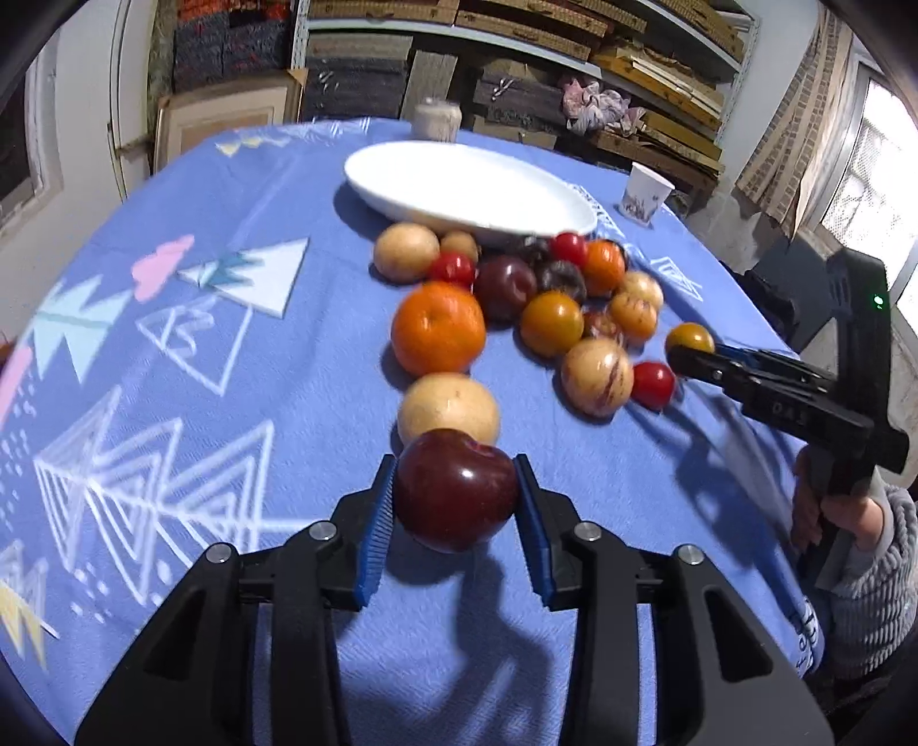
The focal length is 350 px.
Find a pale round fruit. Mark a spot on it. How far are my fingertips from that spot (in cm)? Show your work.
Where the fingertips would meet: at (452, 470), depth ≈ 13.1 cm
Pale round fruit: at (438, 400), depth ≈ 14.1 cm
Forward = object depth − fingertip depth = 14.1 − 13.1 = 1.0 cm
Right of the fingertips ≈ -0.6 cm
Down from the fingertips ≈ -2.6 cm
Total distance = √(forward² + right² + down²) = √(1.0² + (-0.6)² + (-2.6)²) = 2.8 cm
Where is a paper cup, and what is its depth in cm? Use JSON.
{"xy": [648, 190], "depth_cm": 39.4}
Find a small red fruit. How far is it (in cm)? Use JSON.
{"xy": [568, 247], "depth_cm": 23.0}
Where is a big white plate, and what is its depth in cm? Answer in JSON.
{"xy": [444, 187], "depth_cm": 34.1}
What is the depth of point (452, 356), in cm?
16.3
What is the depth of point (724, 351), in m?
0.193
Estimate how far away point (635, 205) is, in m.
0.422
